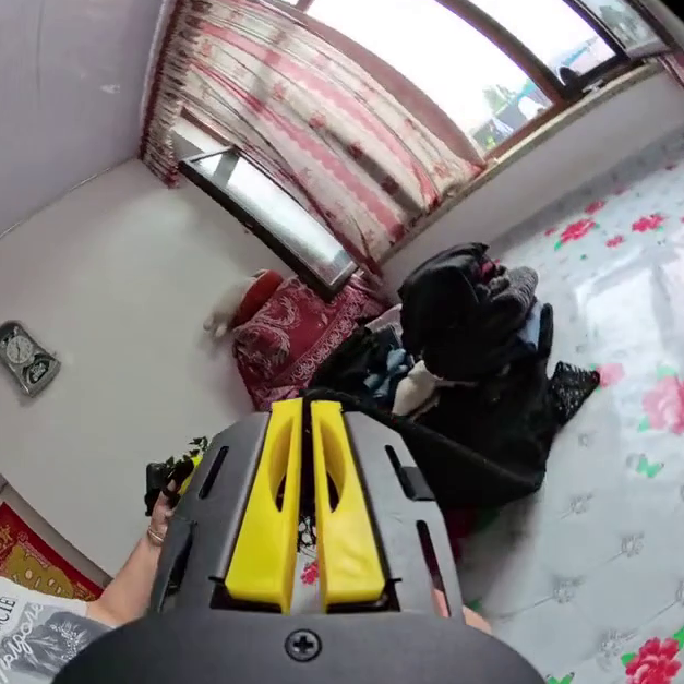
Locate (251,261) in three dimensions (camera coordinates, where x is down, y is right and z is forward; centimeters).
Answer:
(-74.6, -78.7, 264.4)

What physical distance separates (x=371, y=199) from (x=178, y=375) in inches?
73.48

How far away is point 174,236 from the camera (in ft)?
7.70

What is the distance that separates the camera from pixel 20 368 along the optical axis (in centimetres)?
127.9

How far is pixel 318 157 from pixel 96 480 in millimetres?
2704

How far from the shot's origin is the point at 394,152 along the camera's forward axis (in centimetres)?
195.1

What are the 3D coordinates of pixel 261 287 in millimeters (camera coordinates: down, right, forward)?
(-406, -570, 2153)

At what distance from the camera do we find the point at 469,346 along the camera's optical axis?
2.987ft

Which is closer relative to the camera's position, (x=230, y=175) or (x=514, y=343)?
(x=514, y=343)

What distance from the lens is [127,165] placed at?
2.42 metres

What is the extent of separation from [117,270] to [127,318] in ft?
1.49

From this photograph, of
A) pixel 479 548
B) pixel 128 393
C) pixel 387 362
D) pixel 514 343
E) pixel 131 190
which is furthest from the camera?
pixel 131 190

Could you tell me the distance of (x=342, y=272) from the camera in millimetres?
2413

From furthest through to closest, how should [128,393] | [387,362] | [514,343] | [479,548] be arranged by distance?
[128,393] > [387,362] > [514,343] > [479,548]

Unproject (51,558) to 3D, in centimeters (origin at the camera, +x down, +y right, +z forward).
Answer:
(127.5, -181.1, 98.5)

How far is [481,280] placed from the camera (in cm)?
91.6

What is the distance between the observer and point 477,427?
764mm

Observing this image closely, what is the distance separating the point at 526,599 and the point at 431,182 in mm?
2235

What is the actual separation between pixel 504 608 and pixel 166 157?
3.65m

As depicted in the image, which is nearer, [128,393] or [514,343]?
[514,343]

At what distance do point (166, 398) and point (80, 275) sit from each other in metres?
1.23

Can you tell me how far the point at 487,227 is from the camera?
185.4cm

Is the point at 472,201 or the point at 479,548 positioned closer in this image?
the point at 479,548
